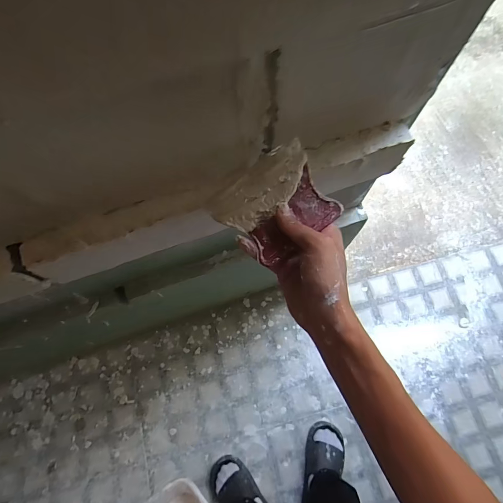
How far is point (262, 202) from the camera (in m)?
0.320
